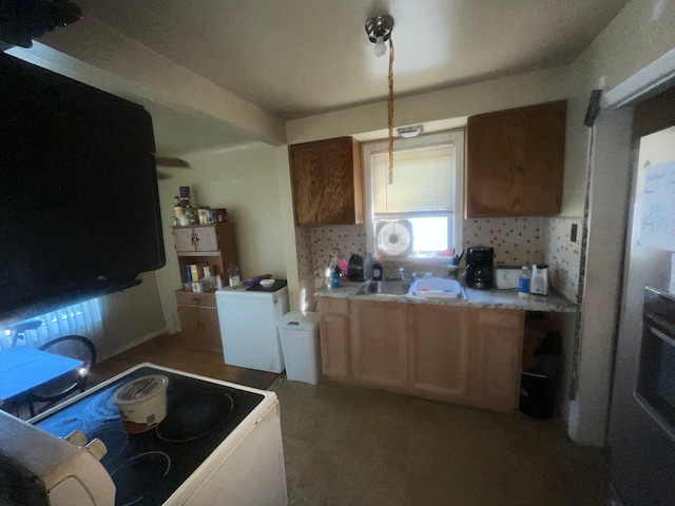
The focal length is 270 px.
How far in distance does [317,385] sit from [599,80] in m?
2.74

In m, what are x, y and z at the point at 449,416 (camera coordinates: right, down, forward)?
(0.80, 1.17, 1.93)

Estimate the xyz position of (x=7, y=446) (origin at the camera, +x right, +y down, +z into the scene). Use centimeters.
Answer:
(-54, 32, 45)

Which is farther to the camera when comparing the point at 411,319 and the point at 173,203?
the point at 173,203

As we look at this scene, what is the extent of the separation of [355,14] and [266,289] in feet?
7.20

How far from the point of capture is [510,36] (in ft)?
4.47

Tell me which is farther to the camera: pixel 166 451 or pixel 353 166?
pixel 353 166

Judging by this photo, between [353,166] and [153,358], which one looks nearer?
[353,166]

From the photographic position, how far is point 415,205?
245cm

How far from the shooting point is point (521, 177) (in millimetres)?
1848

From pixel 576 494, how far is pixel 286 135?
9.89 ft

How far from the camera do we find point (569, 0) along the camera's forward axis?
113 cm

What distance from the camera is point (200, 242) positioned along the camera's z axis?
3.05 meters

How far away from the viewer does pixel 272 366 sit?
8.54 ft

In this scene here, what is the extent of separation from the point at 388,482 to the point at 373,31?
2.30 metres

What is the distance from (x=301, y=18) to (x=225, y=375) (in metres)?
2.80

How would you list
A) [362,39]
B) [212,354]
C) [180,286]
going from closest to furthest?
[362,39] < [212,354] < [180,286]

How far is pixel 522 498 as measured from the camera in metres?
1.39

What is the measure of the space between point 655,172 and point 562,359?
4.34 ft

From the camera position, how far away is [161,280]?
3721 mm

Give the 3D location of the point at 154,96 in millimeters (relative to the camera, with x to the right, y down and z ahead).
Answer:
(-944, -808, 1400)

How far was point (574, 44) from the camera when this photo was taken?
57.6 inches

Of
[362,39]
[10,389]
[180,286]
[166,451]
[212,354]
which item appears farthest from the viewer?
[180,286]
